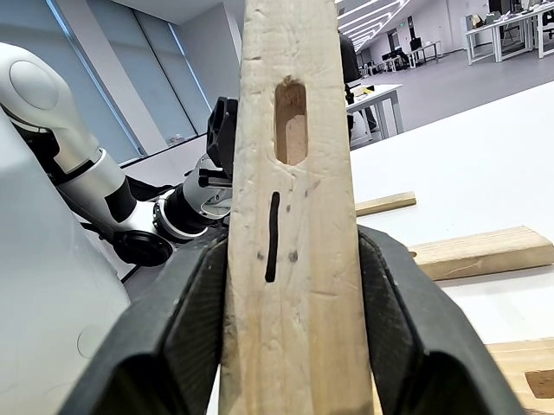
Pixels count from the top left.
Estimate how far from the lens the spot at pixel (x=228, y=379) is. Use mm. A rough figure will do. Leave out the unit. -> 69
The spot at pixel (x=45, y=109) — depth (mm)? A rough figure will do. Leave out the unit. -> 240
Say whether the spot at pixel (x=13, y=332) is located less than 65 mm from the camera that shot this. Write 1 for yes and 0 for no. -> 0
